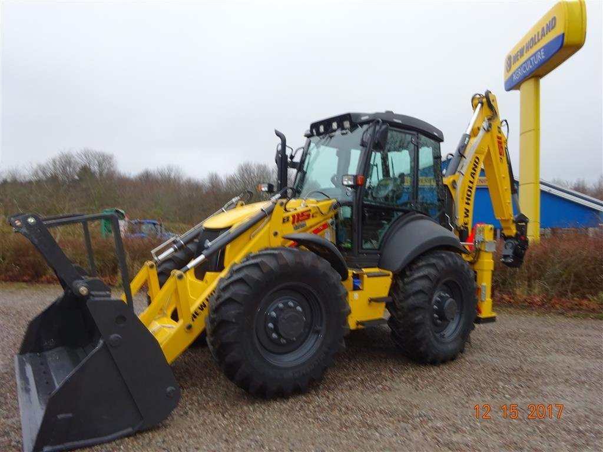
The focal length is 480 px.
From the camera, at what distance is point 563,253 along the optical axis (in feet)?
27.3

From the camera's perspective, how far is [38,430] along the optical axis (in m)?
2.71

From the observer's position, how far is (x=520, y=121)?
1127 centimetres

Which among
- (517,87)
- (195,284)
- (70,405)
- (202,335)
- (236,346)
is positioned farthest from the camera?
(517,87)

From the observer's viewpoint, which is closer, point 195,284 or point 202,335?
point 195,284

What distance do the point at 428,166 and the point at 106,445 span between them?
3.99 metres

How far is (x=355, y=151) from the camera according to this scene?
4.67m

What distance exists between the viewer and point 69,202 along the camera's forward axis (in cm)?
1566

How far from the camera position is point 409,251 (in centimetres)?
455

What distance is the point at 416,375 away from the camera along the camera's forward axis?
4.41 metres

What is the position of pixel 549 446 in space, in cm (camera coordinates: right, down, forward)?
(160, 143, 310)

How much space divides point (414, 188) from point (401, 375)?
1.90 metres

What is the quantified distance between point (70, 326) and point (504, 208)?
507 centimetres

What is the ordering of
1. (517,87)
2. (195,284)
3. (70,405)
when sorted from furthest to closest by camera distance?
(517,87)
(195,284)
(70,405)

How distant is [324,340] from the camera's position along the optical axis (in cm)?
382

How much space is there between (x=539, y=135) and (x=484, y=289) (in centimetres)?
692

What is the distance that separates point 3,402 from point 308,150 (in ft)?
11.6

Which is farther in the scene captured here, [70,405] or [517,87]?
[517,87]

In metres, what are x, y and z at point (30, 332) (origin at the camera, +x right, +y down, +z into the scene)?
(-2.18, 0.85, 3.86)

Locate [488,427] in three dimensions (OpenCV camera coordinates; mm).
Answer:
(1305, 1408, 3355)

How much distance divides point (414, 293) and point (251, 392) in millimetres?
1818

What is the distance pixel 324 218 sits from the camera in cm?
450
